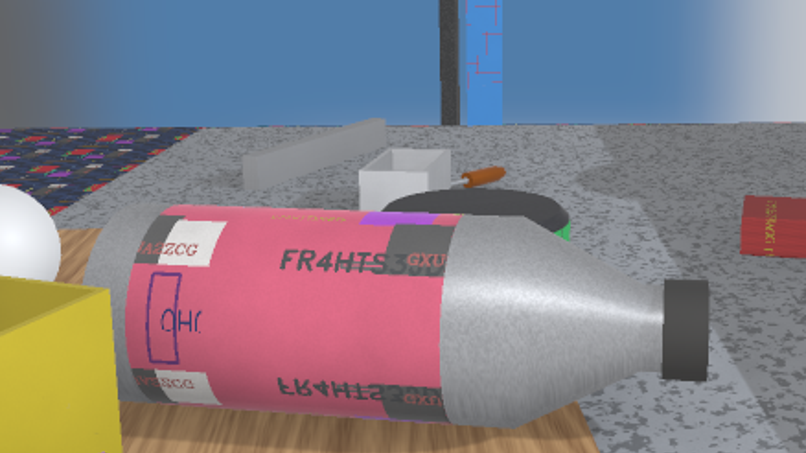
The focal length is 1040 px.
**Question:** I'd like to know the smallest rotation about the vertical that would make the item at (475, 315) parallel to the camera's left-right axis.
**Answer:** 15°

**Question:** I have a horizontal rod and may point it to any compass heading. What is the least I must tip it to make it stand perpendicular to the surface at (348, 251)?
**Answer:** 54°

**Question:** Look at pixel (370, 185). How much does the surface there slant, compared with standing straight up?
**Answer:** 0°

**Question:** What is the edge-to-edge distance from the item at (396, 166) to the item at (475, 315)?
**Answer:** 8.0 inches

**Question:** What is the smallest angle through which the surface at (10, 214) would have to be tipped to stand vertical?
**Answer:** 43°

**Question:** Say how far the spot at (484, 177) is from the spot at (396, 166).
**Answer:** 2.5 inches

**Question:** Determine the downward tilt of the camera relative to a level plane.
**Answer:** 15°

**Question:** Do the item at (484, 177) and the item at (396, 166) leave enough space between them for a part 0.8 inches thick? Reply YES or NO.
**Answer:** NO

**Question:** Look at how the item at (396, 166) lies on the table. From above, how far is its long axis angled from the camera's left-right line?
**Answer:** 77°

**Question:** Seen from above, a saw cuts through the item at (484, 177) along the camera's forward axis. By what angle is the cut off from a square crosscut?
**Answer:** 44°

